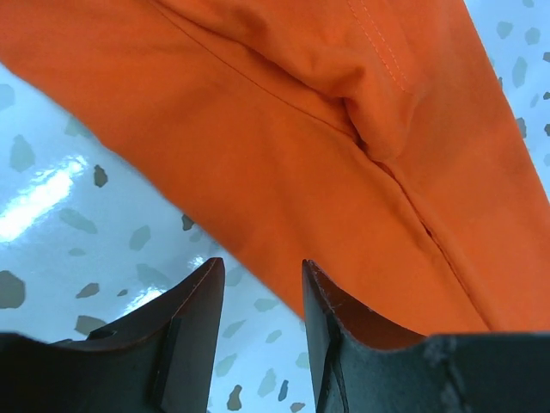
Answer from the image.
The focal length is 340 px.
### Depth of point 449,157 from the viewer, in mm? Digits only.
236

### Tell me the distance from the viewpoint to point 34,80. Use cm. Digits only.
13.9

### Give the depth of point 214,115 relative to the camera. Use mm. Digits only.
168

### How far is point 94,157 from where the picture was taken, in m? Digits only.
0.155

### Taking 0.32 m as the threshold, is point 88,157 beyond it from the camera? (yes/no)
No.

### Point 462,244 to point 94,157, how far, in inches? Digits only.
10.0

